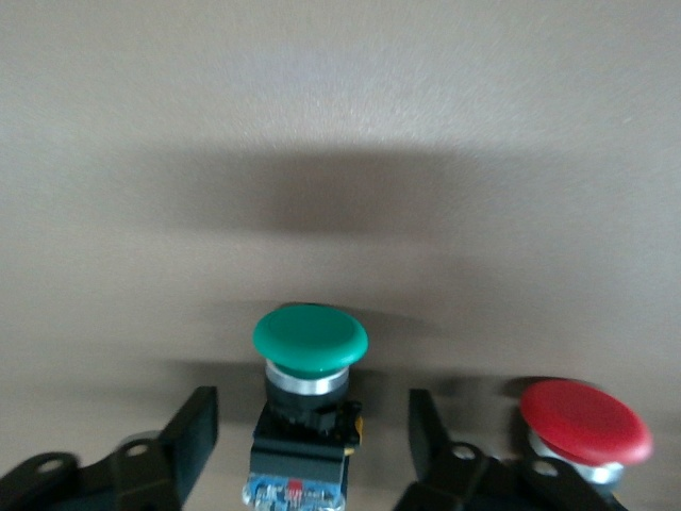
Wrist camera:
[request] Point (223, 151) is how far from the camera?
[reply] 14.5 cm
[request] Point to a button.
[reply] (310, 340)
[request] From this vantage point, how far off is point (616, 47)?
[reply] 12.9 cm
